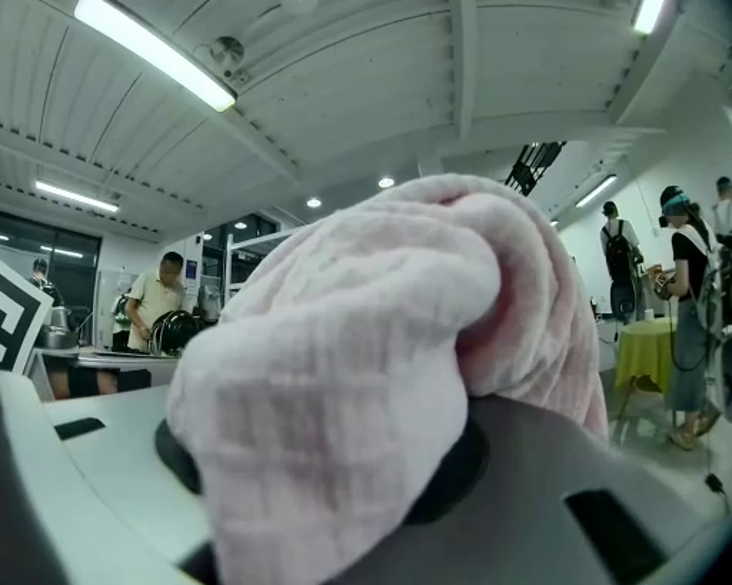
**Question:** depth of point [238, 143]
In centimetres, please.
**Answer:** 165.9 cm.

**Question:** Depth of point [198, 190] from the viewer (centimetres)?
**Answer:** 229.0 cm.

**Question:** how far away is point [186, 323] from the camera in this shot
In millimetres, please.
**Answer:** 1227 mm.

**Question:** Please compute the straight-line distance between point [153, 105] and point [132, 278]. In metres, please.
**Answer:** 4.012 m.

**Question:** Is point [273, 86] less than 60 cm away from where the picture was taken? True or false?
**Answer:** False.

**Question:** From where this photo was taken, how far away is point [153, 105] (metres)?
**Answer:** 0.832 m.

